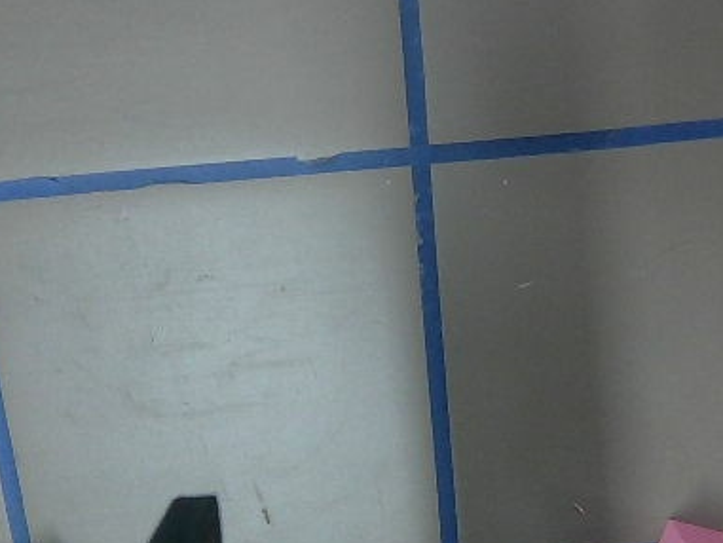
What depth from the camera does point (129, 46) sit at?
45.6cm

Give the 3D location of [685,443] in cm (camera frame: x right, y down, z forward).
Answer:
(18.3, 9.7, 48.7)

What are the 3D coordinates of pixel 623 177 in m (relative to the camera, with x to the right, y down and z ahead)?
(0.137, -0.049, 0.460)

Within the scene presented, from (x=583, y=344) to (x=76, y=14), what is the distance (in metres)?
0.31

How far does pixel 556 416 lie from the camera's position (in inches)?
19.15

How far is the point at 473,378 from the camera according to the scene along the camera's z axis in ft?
1.59

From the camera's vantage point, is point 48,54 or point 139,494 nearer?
point 48,54

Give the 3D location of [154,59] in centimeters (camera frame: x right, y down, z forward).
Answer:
(-10.3, -10.6, 45.7)

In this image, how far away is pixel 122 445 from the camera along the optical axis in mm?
497

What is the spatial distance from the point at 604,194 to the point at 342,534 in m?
0.24

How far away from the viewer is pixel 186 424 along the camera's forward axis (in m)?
0.49

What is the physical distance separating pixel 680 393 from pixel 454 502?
14.0 cm

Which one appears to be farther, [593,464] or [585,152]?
[593,464]

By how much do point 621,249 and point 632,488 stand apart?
13.9 centimetres

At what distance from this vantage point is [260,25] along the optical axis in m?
0.45

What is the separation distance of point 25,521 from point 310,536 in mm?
159

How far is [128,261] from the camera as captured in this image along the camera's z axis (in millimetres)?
477

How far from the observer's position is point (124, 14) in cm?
45.3

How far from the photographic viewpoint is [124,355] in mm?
487

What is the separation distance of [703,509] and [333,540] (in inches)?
8.37
